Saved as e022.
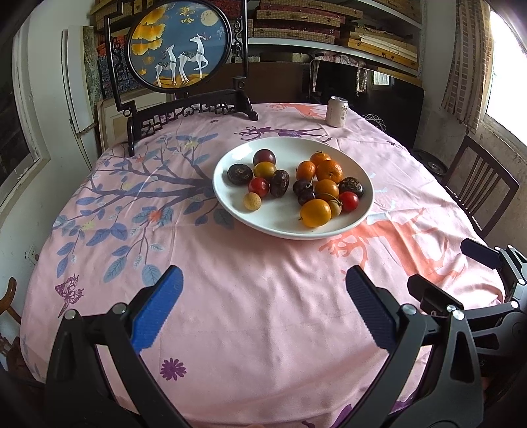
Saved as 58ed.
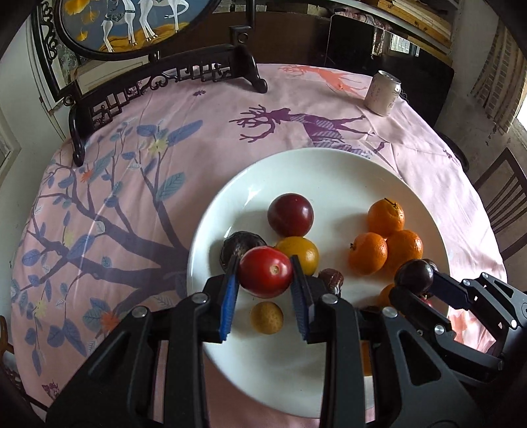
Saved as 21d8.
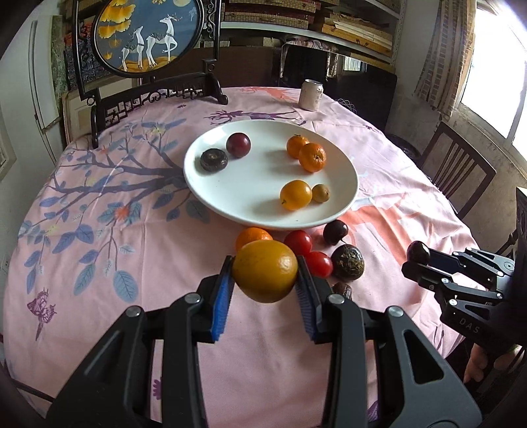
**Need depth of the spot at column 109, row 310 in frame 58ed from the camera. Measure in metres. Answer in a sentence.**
It's roughly 0.135m from the lens.

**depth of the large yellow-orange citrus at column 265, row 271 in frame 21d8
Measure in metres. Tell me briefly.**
Estimated at 0.097m.

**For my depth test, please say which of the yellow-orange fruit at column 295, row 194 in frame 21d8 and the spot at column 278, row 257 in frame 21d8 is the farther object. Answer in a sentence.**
It would be the yellow-orange fruit at column 295, row 194 in frame 21d8.

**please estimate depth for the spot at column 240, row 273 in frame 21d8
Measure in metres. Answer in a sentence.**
I'd estimate 0.100m.

